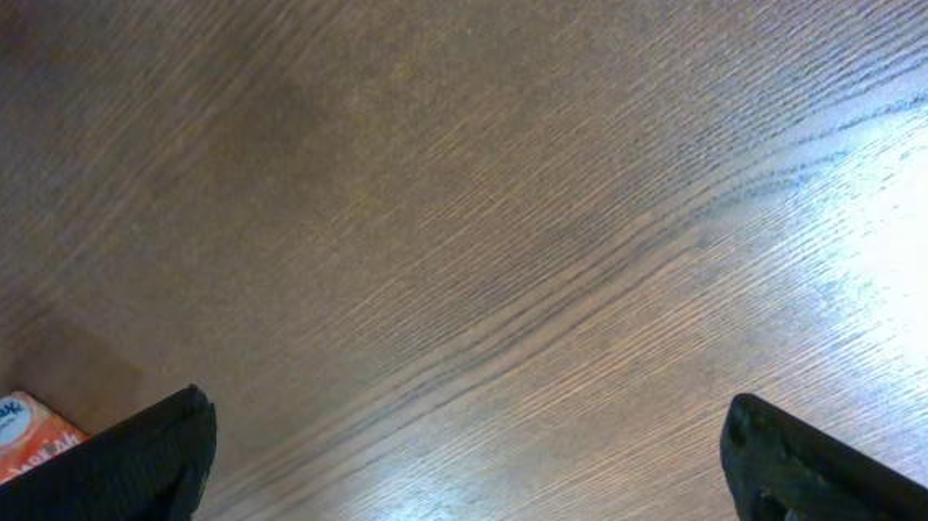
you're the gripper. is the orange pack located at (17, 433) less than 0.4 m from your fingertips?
yes

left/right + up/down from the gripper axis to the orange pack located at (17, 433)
left by 0.234 m; down by 0.142 m

